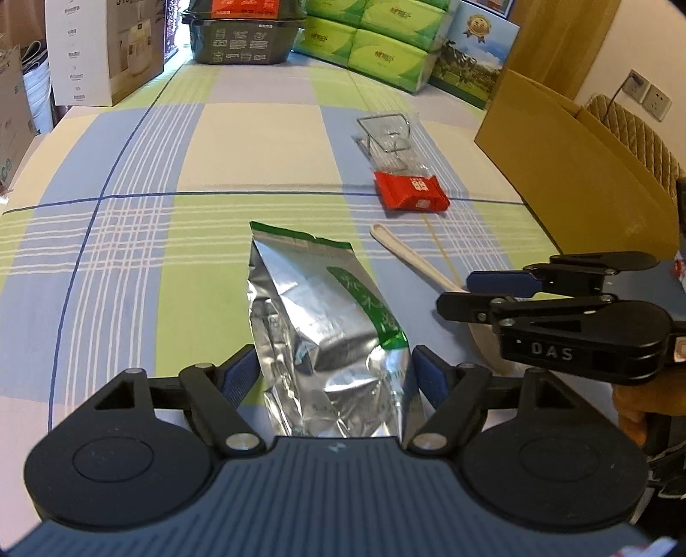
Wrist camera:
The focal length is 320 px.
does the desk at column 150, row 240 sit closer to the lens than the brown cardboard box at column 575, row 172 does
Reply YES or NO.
YES
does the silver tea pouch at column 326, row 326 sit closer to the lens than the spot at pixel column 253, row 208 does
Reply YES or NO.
YES
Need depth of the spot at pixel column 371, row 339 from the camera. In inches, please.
5.3 inches
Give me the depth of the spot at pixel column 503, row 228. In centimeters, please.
30.3 centimeters
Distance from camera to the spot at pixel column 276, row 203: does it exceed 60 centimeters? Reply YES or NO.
NO
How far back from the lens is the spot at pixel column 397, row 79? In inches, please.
18.2 inches
